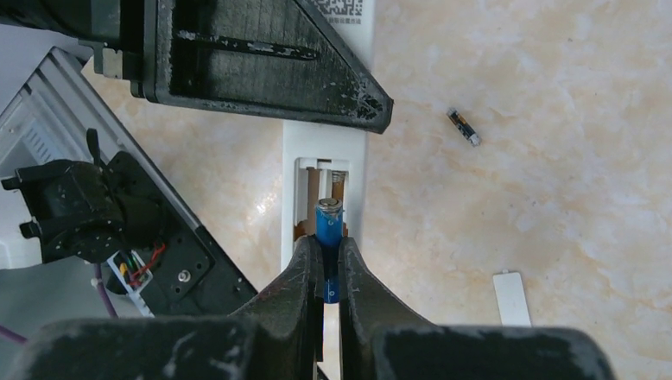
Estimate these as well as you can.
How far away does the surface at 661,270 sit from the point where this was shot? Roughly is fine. Its depth is about 0.30 m.
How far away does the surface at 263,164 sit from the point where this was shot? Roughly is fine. Its depth is about 0.42 m.
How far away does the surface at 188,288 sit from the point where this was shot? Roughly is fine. Its depth is about 0.43 m.
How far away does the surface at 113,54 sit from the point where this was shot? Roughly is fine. Its depth is about 0.12 m.
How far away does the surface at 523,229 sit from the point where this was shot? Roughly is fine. Its depth is about 0.34 m.
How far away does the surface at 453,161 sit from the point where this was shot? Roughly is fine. Its depth is about 0.36 m.
